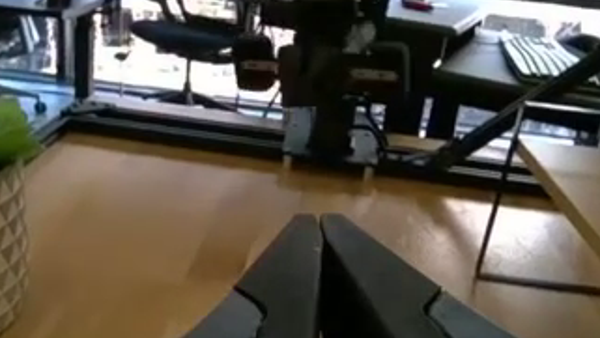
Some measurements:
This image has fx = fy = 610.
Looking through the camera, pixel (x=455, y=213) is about 74.0cm away.
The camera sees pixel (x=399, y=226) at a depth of 68.9cm.
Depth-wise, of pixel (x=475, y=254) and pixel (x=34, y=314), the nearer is pixel (x=34, y=314).
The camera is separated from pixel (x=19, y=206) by 43.2cm.
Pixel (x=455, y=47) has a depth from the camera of 133.8cm.
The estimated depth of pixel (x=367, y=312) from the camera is 7.2cm.
